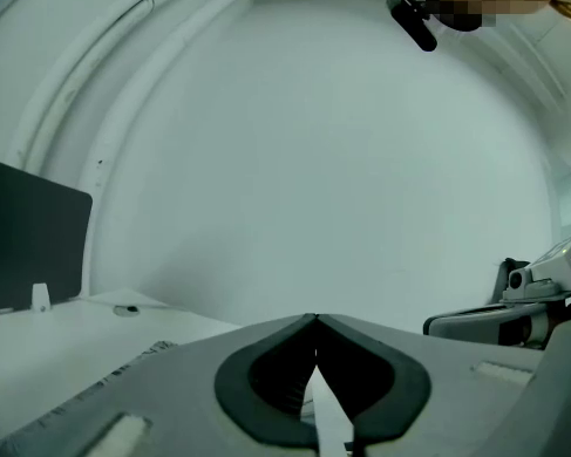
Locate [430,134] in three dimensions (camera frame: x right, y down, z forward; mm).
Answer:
(669, -460, 610)

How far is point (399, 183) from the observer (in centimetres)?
57.9

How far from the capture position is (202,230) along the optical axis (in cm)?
54.7

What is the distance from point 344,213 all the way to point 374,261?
0.195m

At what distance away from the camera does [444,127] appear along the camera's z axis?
24.14 inches

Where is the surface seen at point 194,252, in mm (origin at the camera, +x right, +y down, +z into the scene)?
(-289, 74, 537)

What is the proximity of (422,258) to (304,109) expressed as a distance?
0.738 metres

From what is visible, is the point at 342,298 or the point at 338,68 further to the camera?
the point at 338,68

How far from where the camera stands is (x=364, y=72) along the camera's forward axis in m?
0.647

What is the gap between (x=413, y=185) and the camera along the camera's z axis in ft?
1.900

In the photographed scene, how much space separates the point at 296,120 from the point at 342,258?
1.733 ft

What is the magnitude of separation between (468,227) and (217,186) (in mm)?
1068

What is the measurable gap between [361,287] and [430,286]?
31.5 cm

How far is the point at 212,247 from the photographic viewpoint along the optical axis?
1.773 feet

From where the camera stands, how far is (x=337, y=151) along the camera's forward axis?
0.588 metres

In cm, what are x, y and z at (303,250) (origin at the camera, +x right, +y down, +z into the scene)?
(5.4, 6.7, 54.3)

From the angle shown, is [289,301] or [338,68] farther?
[338,68]

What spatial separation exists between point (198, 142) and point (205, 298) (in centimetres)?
52.8

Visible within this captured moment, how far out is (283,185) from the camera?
0.569m

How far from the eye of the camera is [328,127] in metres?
0.601
